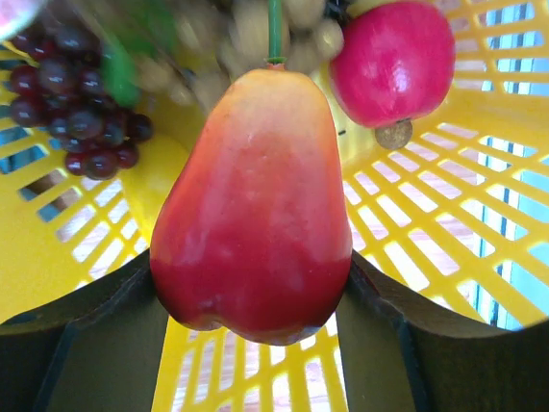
<question>How far is the surface at <73, 265> from the red-and-orange pear-shaped toy fruit located at <254, 204>?
1: 33 cm 2: 8 cm 3: 4 cm 4: 16 cm</question>
<answer>4: 16 cm</answer>
<question>How far is the round red fruit located at <392, 60> from the surface at <157, 201>?
1: 17 cm 2: 50 cm 3: 29 cm</question>
<answer>1: 17 cm</answer>
<question>How far is the surface at <500, 102> from the surface at <208, 41>?
1: 19 cm 2: 13 cm</question>
<answer>1: 19 cm</answer>
<question>How far is the surface at <136, 205> from the surface at <512, 266>?
1: 4 cm 2: 7 cm 3: 22 cm 4: 12 cm</question>
<answer>3: 22 cm</answer>
